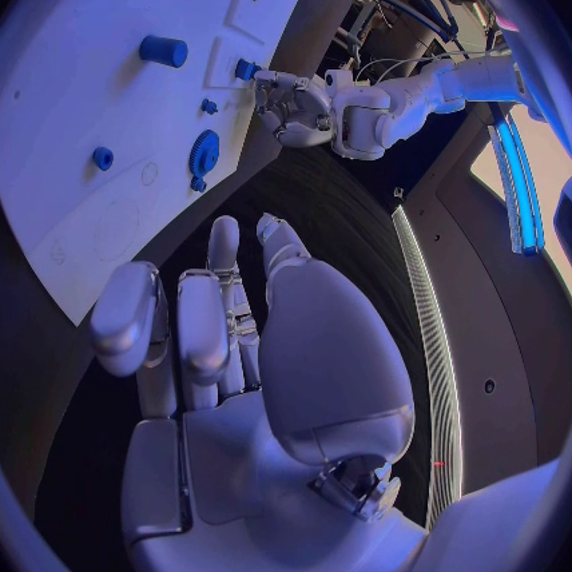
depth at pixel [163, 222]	226 mm.
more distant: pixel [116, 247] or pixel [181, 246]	Pixel [181, 246].
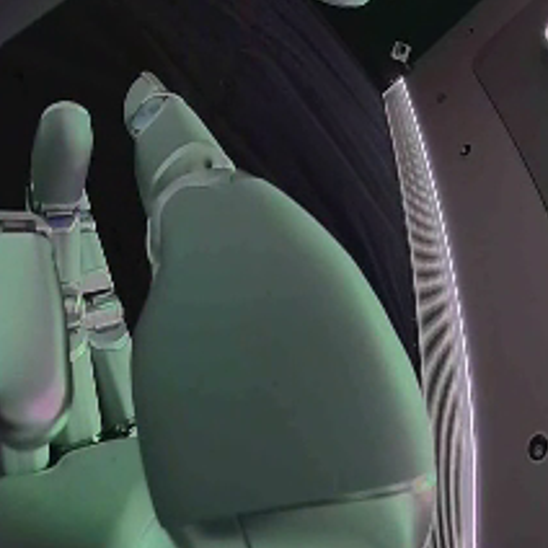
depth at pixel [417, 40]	2655 mm.
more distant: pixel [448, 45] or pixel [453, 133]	Pixel [448, 45].
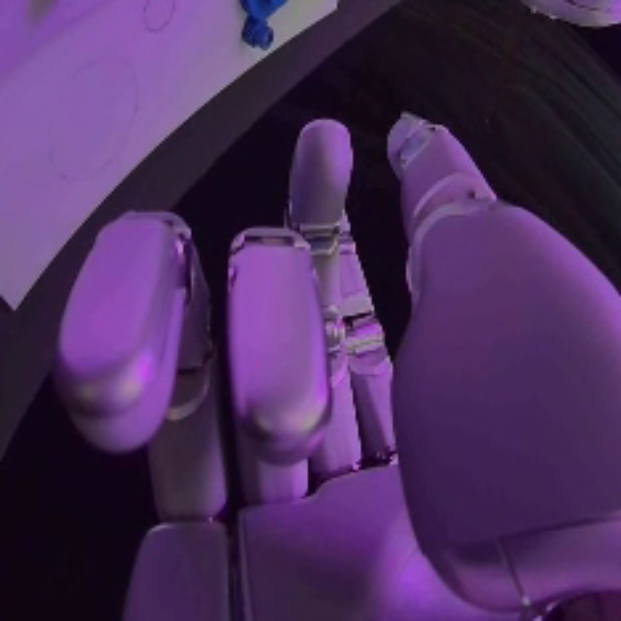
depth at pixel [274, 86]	388 mm.
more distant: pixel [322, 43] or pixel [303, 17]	Pixel [322, 43].
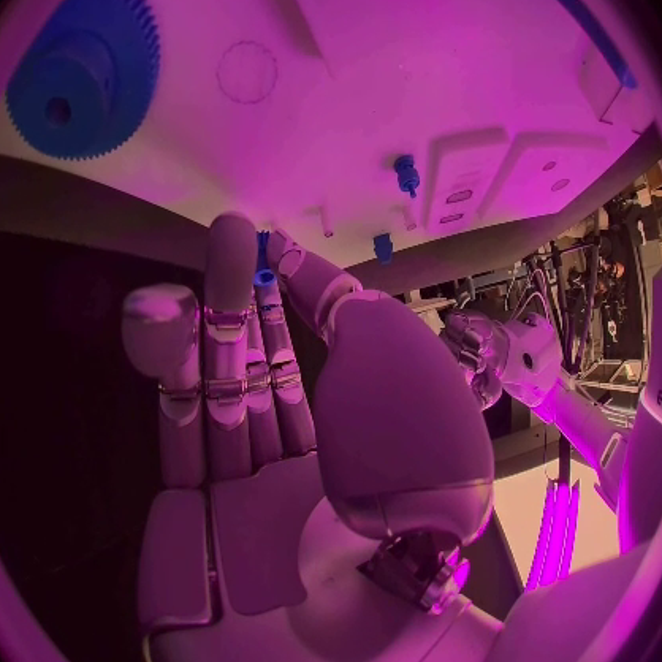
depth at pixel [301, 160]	108 mm.
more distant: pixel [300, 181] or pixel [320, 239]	Pixel [320, 239].
